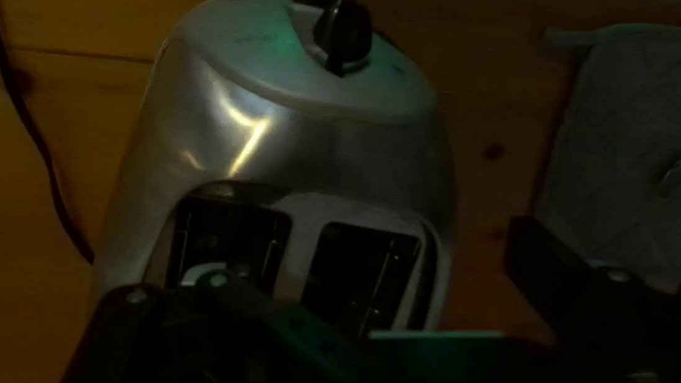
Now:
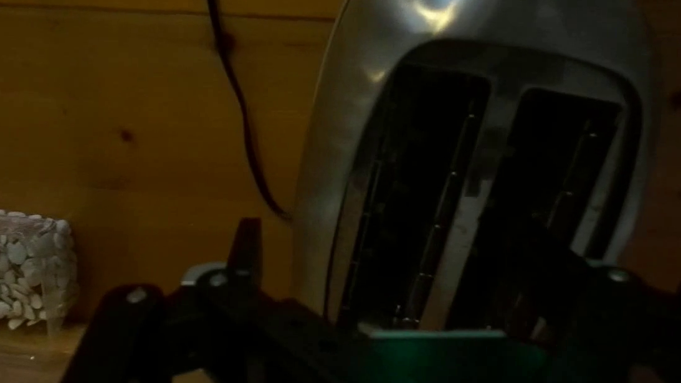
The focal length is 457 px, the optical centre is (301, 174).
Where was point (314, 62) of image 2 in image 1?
[135, 108]
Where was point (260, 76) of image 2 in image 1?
[68, 121]
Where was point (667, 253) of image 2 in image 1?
[477, 284]
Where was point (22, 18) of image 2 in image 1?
out of view
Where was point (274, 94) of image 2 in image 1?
[88, 142]
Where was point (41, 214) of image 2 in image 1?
out of view
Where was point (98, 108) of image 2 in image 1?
out of view
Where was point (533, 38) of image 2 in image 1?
[332, 180]
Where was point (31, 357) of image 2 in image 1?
out of view
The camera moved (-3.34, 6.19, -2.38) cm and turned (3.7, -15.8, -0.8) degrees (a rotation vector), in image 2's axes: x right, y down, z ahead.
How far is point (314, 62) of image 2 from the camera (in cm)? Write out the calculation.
Match in image 1: (135, 108)
Lens distortion: small
Corrected for the turn = (135, 108) rotated by (-3.7, 15.8, 0.8) degrees = (269, 140)
Parallax in y = 140 − 62 = 78 px
Pixels from centre = 140 − 174 = -34 px
Depth = (focal length × move down − pixels from centre × move ahead) ÷ parallax = (457 × 6.19 − (-34) × (-2.38)) ÷ 78 = (2828.83 − 80.92) ÷ 78 = 2747.91 ÷ 78 = 35.2 cm
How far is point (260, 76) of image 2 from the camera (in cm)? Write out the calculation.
Match in image 1: (68, 121)
Lens distortion: small
Corrected for the turn = (68, 121) rotated by (-3.7, 15.8, 0.8) degrees = (212, 152)
Parallax in y = 152 − 76 = 76 px
Pixels from centre = 152 − 174 = -22 px
Depth = (focal length × move down − pixels from centre × move ahead) ÷ parallax = (457 × 6.19 − (-22) × (-2.38)) ÷ 76 = (2828.83 − 52.36) ÷ 76 = 2776.47 ÷ 76 = 36.5 cm
